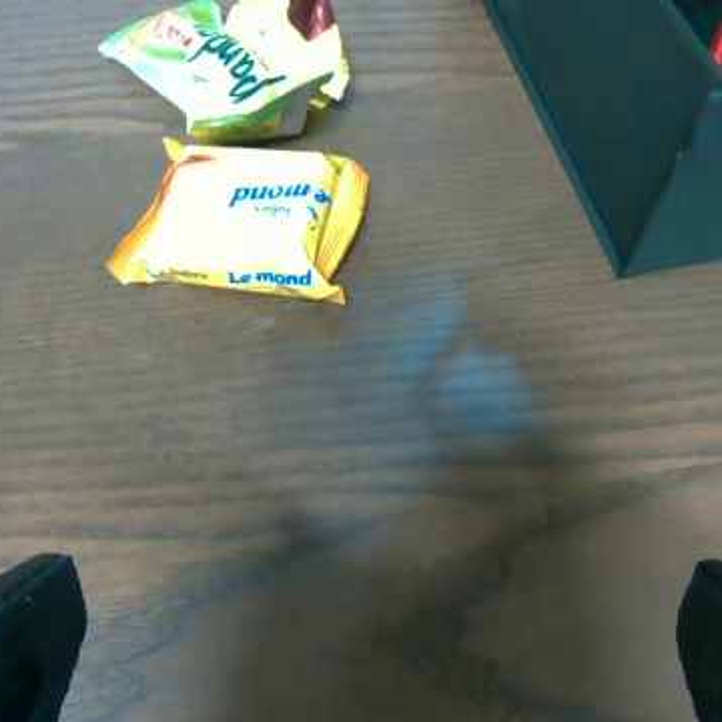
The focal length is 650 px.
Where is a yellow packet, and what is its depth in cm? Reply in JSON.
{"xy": [247, 223], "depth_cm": 21.7}
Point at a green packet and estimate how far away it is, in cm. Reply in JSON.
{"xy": [239, 83], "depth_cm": 23.7}
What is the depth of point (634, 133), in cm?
20.3
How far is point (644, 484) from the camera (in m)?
0.192
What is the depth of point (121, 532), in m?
0.190
